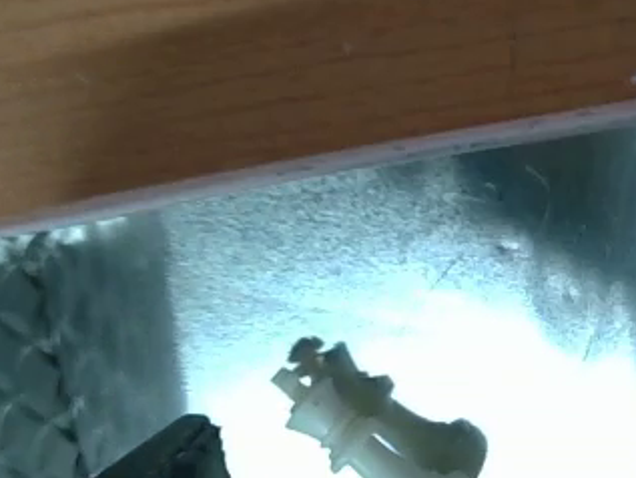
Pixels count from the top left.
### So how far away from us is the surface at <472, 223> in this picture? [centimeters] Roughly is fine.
15 centimetres

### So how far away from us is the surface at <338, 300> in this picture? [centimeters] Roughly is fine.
16 centimetres

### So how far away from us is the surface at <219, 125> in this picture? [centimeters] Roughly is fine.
17 centimetres

